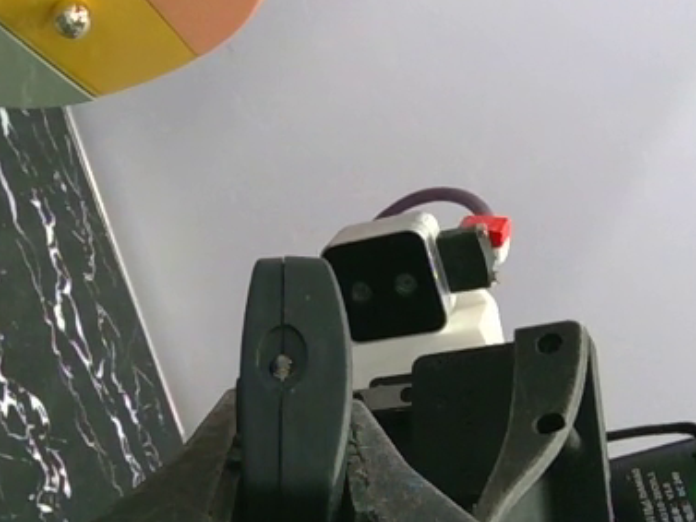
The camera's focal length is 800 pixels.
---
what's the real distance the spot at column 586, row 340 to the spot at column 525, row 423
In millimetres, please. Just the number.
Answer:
39
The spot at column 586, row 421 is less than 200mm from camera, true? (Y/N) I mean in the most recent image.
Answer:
N
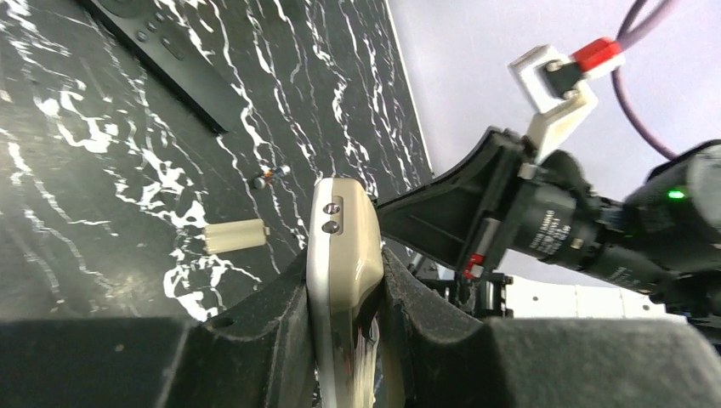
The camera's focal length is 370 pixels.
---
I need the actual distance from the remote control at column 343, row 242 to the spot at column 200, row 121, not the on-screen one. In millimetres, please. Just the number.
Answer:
242
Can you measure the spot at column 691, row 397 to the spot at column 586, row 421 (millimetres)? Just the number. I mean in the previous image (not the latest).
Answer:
618
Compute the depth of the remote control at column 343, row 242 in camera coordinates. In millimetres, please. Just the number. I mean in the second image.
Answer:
106
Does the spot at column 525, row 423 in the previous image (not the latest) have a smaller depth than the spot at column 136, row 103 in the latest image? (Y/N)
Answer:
Y
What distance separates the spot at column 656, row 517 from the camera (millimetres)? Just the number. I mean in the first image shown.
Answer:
283
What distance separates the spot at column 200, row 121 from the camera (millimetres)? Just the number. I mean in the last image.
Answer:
299
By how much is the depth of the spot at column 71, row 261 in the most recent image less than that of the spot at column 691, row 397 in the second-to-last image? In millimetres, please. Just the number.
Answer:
571
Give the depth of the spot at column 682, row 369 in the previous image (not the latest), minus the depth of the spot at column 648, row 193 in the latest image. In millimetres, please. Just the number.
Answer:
578
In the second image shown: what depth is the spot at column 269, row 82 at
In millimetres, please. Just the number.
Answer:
369
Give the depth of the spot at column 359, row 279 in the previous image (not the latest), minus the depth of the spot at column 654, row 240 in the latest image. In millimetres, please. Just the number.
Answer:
95
